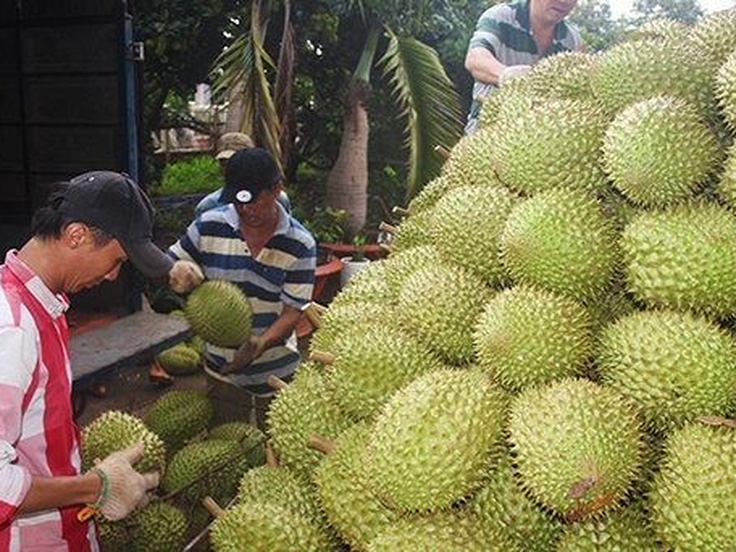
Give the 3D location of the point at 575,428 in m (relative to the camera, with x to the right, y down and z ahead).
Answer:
(0.43, 0.32, 1.37)

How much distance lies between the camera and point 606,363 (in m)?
1.60

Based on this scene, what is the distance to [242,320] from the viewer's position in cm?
355

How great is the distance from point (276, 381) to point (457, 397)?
88 cm

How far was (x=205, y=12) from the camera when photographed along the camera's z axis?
7.61 metres

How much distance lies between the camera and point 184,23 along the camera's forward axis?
7575 mm

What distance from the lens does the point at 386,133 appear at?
399 inches

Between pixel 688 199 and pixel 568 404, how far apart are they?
65cm

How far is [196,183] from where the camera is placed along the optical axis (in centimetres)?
1140

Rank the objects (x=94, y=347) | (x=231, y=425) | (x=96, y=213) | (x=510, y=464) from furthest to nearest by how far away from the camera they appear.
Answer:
(x=94, y=347)
(x=231, y=425)
(x=96, y=213)
(x=510, y=464)

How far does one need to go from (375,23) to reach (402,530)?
733 cm

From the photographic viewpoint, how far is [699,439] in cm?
139

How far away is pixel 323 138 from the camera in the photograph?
32.8 feet

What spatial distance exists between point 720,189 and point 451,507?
103 cm

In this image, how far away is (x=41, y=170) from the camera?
5.81 m

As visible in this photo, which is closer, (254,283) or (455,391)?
(455,391)

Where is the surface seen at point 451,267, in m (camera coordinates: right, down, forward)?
(0.25, -0.03, 1.99)

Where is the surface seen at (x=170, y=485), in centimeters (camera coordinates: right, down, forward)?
(-85, 90, 288)

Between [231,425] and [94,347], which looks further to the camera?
[94,347]

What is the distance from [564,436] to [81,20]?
5172mm

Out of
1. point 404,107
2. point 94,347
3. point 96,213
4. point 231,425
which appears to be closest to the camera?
point 96,213

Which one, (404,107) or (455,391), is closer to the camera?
(455,391)

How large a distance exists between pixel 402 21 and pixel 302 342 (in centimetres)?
399
